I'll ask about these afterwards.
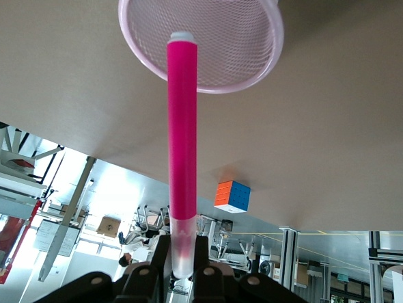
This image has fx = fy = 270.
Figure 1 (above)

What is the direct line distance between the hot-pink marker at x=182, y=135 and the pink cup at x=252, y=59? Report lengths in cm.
8.8 cm or so.

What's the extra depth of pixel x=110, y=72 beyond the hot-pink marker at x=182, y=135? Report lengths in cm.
Roughly 21.0 cm.

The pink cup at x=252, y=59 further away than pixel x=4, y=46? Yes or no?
No.

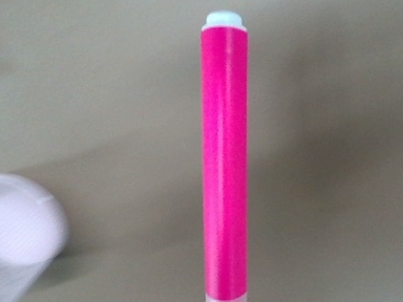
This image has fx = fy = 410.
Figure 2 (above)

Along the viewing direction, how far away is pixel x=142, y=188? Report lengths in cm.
It's 29.6 cm away.

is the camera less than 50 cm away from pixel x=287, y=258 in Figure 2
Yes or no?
Yes.

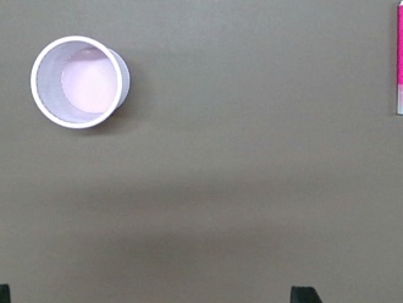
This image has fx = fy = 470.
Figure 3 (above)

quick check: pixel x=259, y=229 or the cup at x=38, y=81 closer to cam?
That would be the cup at x=38, y=81.

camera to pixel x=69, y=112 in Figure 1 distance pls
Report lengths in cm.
It's about 47.2 cm away.

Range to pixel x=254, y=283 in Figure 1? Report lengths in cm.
I'd estimate 10.7 cm.

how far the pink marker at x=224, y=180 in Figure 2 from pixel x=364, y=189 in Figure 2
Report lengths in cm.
About 16.9 cm apart.

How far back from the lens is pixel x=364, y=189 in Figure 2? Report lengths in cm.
Somewhere near 26.5 cm.

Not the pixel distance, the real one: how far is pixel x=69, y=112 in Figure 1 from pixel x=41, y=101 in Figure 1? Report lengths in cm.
Estimated: 4.6 cm.

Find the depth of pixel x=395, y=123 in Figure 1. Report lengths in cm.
It's 31.7 cm away.

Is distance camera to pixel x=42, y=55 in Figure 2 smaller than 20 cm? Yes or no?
No.

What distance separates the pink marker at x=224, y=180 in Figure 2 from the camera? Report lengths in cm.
Looks like 13.2 cm.

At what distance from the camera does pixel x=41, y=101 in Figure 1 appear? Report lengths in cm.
45.3 cm from the camera.

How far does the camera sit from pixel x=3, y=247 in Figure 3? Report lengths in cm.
Looks like 57.0 cm.

